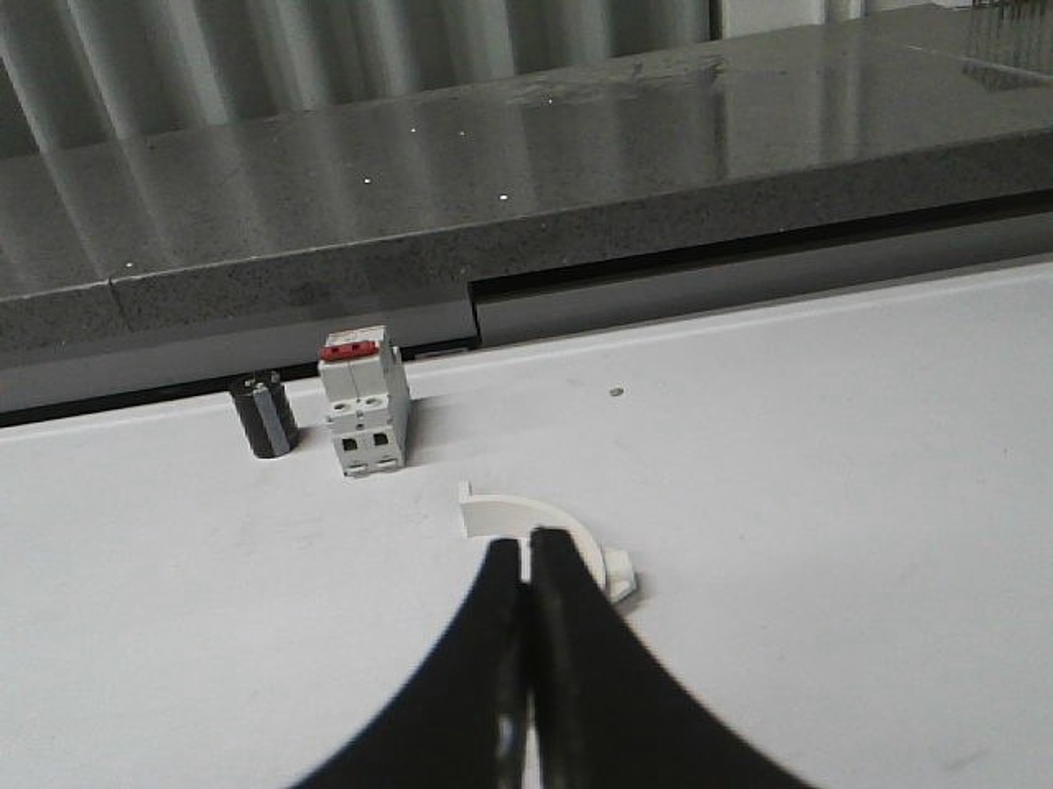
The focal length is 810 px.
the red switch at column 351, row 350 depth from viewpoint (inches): 17.7
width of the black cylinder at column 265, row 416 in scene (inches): 1.1
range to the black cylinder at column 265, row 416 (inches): 19.0
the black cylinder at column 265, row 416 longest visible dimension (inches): 2.0
